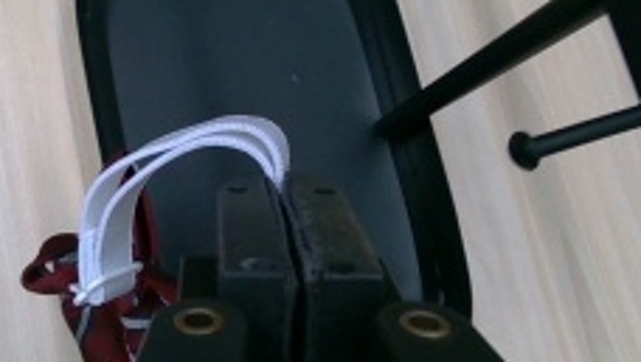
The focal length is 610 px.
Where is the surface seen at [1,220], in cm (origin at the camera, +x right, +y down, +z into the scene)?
(-15.2, 1.9, 27.1)

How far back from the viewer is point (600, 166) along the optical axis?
14.41 inches

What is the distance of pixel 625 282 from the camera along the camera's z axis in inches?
14.12

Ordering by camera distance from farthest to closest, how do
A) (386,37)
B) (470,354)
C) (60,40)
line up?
1. (386,37)
2. (60,40)
3. (470,354)

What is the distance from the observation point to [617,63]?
1.249ft

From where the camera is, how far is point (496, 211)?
1.130 feet

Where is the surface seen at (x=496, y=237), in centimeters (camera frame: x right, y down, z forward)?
(9.0, 2.9, 34.2)

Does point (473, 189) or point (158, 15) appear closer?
point (158, 15)

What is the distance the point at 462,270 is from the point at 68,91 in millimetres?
209

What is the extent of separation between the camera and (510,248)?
34.3 centimetres

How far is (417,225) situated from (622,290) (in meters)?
0.121

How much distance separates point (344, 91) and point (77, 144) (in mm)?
140

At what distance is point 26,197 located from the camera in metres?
0.276

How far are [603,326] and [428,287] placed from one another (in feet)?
0.329

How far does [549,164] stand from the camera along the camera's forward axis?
0.358 m

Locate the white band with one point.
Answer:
(111,234)

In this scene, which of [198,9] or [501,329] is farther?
[501,329]

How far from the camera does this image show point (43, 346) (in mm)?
268
